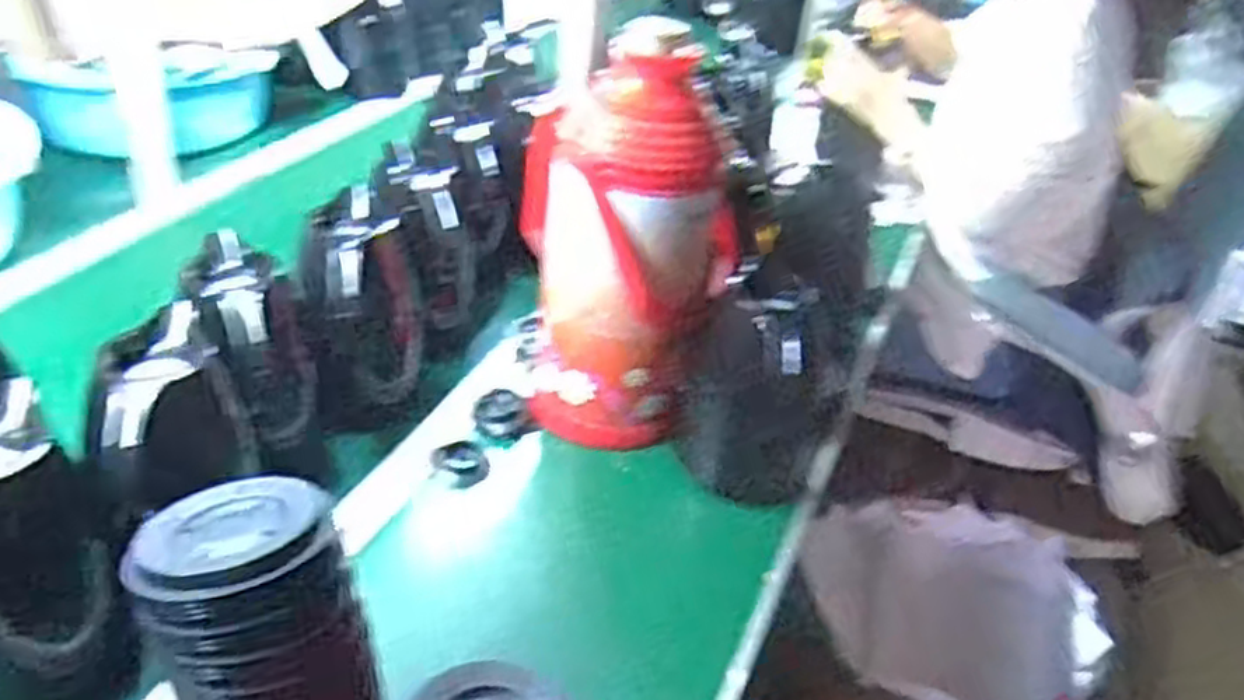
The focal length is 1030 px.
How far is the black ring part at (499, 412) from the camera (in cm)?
101.7
